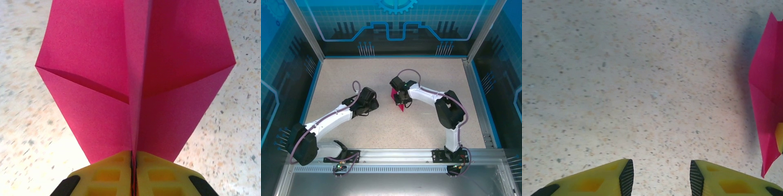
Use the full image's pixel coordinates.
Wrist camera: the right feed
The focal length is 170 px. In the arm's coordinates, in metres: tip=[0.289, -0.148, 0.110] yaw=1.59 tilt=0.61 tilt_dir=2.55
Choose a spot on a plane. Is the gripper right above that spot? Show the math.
Plane: pixel (775, 88)
Going straight down, the gripper lands at: (627, 137)
Gap right in the image ~ 0.174 m
Gap up in the image ~ 0.058 m
Image right, in the arm's axes = (cos(yaw), sin(yaw)) = (cos(1.59), sin(1.59)) = (-0.019, 1.000)
Image up, in the arm's axes = (-sin(yaw), cos(yaw)) = (-1.000, -0.019)
Move = gap right * image right + gap up * image up = 0.174 * (-0.019, 1.000) + 0.058 * (-1.000, -0.019) = (-0.061, 0.173) m
Target = tip + move = (0.289, -0.148) + (-0.061, 0.173) = (0.228, 0.025) m
Distance to move = sqrt((-0.061)**2 + 0.173**2) = 0.183 m
Lined up (within 0.02 m)? 0.183 >= 0.02, so no
